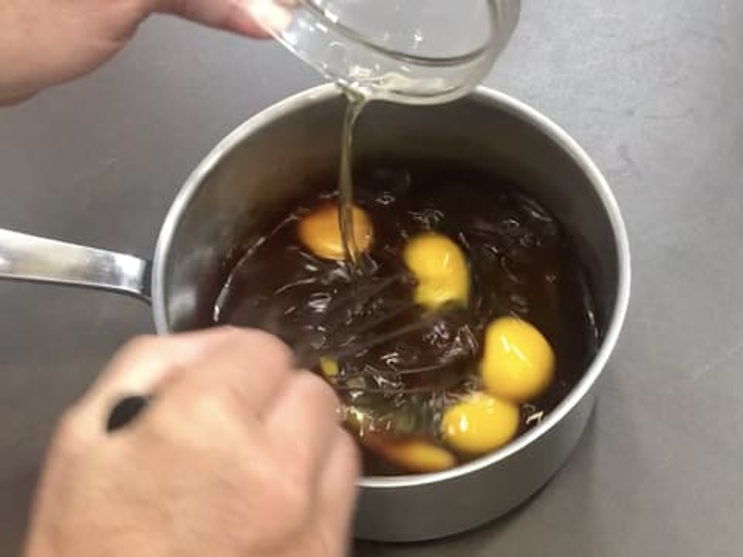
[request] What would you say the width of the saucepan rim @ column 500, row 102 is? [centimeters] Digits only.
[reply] 19.3
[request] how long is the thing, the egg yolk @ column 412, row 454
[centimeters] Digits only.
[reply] 4.1
